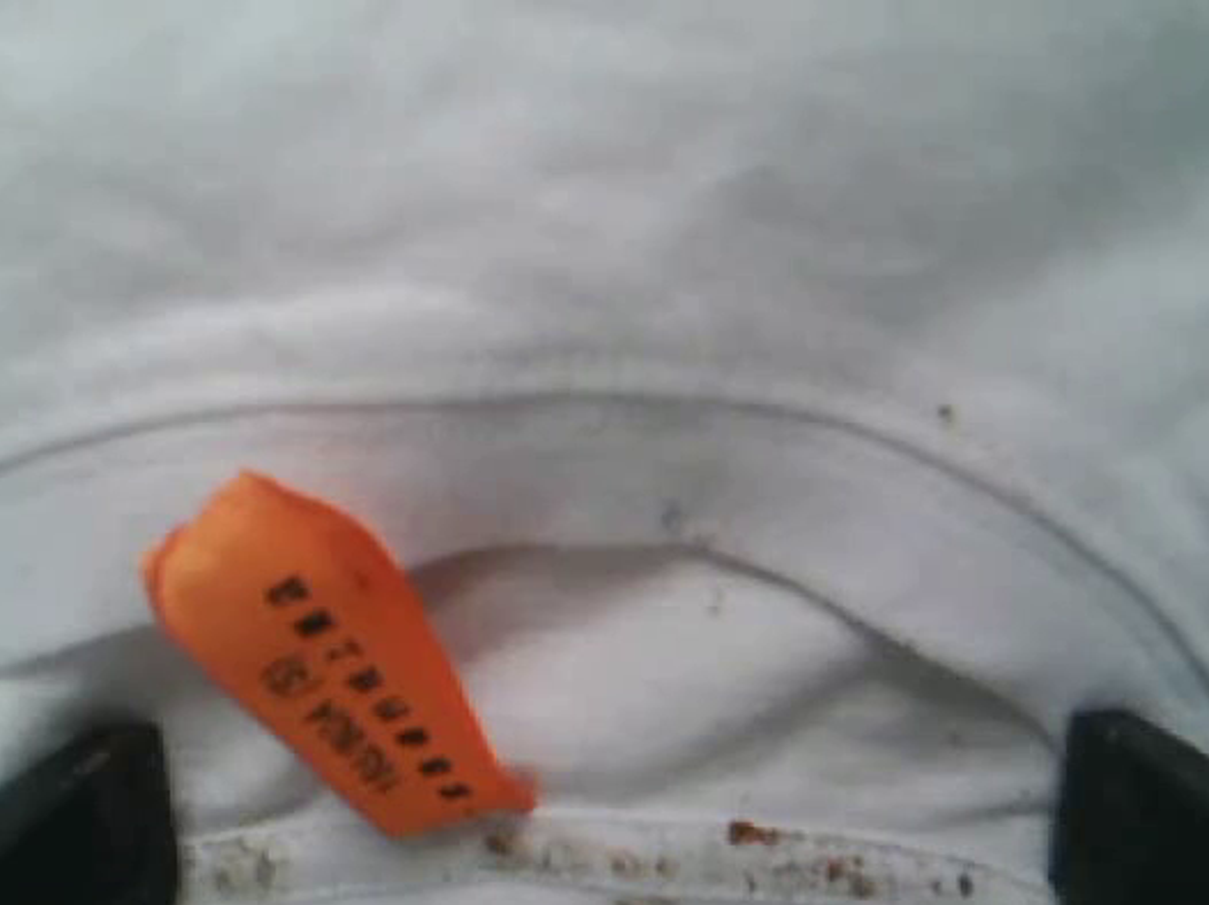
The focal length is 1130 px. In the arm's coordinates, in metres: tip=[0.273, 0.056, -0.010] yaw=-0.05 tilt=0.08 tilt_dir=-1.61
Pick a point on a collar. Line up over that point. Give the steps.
Collar: at (633, 460)
Where the gripper would land: (618, 801)
Gap right in the image: about 0.001 m
Gap up in the image: about 0.039 m
Image right, in the arm's axes = (cos(yaw), sin(yaw)) = (cos(-0.05), sin(-0.05)) = (0.999, -0.050)
Image up, in the arm's axes = (-sin(yaw), cos(yaw)) = (0.050, 0.999)
Move = gap right * image right + gap up * image up = 0.001 * (0.999, -0.050) + 0.039 * (0.050, 0.999) = (0.003, 0.039) m
New position = tip + move = (0.273, 0.056) + (0.003, 0.039) = (0.276, 0.095) m
Length of the move = sqrt(0.003^2 + 0.039^2) = 0.039 m
Lined up before moving (within 0.02 m)? 0.039 >= 0.02, so no
